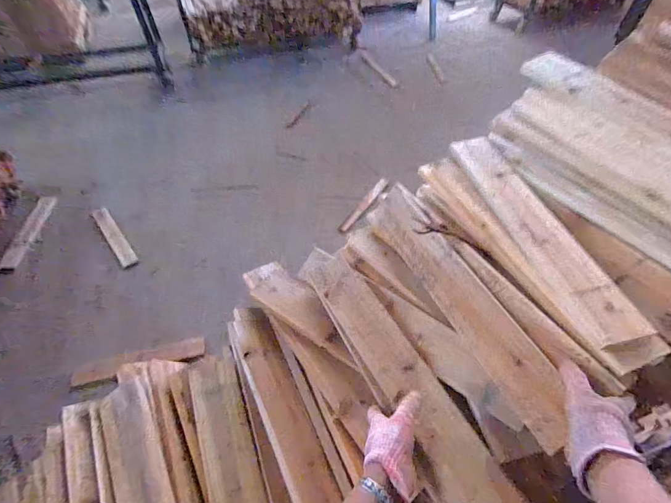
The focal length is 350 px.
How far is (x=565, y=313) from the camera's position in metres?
0.51

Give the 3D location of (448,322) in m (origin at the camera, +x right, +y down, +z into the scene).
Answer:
(0.197, 0.124, 0.597)

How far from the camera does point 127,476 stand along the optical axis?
1.948ft

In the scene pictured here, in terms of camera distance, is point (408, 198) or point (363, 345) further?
point (408, 198)

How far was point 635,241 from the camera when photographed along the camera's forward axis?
0.56m

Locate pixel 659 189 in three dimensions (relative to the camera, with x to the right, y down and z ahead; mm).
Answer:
(518, -98, 541)

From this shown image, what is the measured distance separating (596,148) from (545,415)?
0.48 meters

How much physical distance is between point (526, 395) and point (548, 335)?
0.09m

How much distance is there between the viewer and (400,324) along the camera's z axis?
2.066 ft

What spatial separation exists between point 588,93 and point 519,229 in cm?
32.5

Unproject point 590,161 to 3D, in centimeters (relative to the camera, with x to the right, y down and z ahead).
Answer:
(47.2, -16.5, 63.2)

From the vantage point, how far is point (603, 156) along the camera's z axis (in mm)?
616

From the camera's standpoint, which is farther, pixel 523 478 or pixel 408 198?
pixel 408 198

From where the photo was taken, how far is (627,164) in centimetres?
58.4

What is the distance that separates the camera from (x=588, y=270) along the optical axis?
543 millimetres

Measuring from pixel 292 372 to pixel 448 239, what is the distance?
0.38 meters

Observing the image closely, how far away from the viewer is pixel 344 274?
0.70 meters

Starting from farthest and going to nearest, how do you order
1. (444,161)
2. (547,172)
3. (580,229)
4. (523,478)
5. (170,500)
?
(444,161)
(547,172)
(580,229)
(170,500)
(523,478)

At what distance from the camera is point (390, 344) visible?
0.61 meters

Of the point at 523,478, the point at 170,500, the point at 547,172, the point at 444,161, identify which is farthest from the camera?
the point at 444,161

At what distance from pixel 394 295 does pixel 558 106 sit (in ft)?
1.68

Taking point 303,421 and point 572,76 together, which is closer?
point 303,421

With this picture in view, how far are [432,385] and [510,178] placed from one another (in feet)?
1.41
